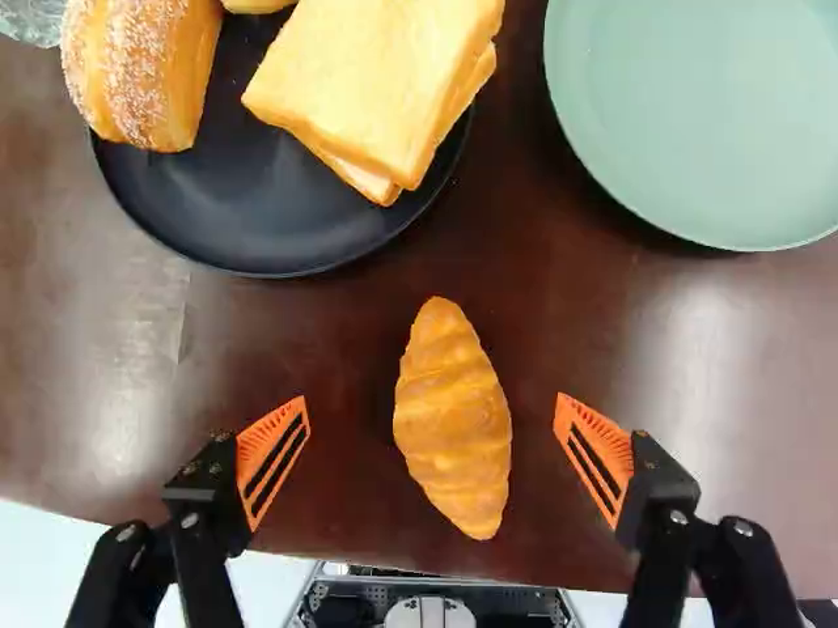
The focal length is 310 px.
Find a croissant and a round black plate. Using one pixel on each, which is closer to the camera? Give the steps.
Croissant: pixel (452, 424), depth ≈ 16.2 cm
Round black plate: pixel (245, 203), depth ≈ 20.7 cm
Comparison: 16.2 < 20.7
Closer: croissant
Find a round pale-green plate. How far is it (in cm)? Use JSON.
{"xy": [697, 105], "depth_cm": 20.0}
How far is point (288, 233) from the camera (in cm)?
20.5
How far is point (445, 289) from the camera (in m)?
0.208
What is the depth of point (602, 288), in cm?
20.7
